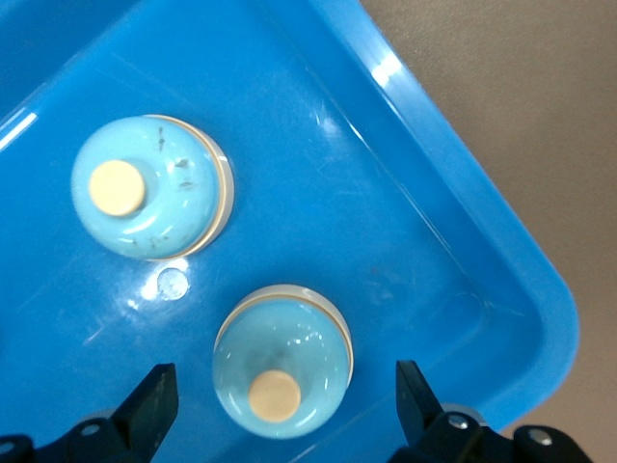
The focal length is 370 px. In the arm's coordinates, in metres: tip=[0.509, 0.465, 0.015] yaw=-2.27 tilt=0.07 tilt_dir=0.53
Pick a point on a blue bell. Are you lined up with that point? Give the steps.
Blue bell: at (281, 363)
Spot straight below the gripper: (286, 368)
Offset right in the image ≈ 0.001 m
Offset up in the image ≈ 0.011 m
Image right, in the arm's axes = (cos(yaw), sin(yaw)) = (cos(-2.27), sin(-2.27)) = (-0.644, -0.765)
Image up, in the arm's axes = (-sin(yaw), cos(yaw)) = (0.765, -0.644)
Move = offset right × image right + offset up × image up = 0.001 × (-0.644, -0.765) + 0.011 × (0.765, -0.644) = (0.008, -0.008) m
Target = tip + move = (0.509, 0.465) + (0.008, -0.008) = (0.517, 0.457) m
Distance to move = √(0.008² + (-0.008)²) = 0.011 m
Lined up (within 0.02 m)? 0.011 < 0.02, so yes
